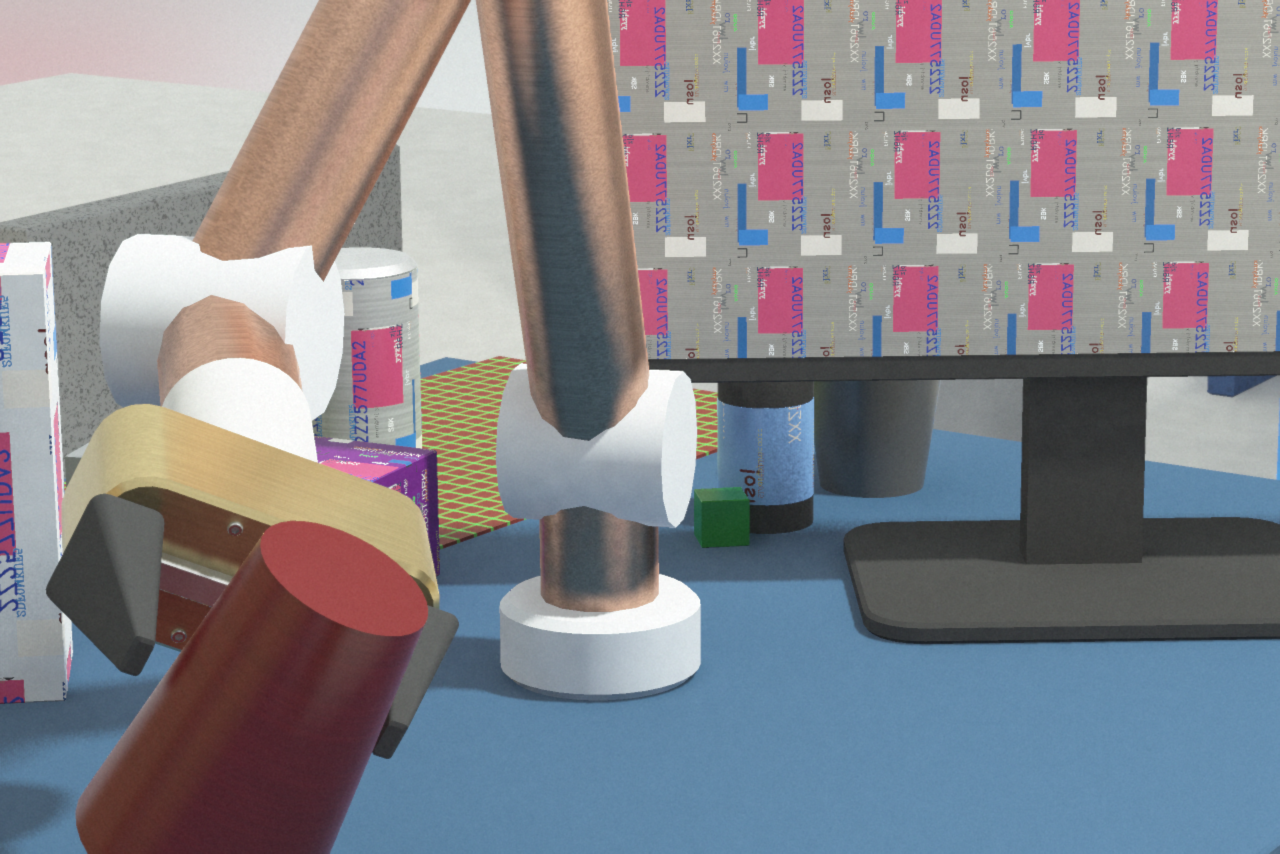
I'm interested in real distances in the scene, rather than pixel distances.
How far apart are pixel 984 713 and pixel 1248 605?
17.6 centimetres

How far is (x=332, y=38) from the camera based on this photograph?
4.056 feet

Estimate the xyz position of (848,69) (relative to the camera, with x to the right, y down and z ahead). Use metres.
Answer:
(0.094, -0.162, 1.513)

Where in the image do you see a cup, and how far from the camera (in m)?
(264, 706), 1.001 m

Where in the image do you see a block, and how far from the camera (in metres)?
[721, 517], 1.647 metres

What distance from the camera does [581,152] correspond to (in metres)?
1.330

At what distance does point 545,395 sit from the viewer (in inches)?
55.29

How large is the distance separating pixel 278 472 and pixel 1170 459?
3361mm

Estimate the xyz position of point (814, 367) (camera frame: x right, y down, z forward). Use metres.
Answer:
(0.081, -0.028, 1.548)

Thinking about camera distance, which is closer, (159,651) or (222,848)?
(222,848)

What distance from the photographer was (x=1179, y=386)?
476.5 centimetres

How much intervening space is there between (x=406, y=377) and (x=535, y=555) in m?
0.144

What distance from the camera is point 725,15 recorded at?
1506mm

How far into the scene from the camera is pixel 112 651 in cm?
103.7

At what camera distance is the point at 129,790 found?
102.4 centimetres

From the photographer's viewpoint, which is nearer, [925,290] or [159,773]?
[159,773]

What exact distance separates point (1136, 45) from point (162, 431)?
591 millimetres

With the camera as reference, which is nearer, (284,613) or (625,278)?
(284,613)

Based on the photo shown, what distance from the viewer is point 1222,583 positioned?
1551 millimetres
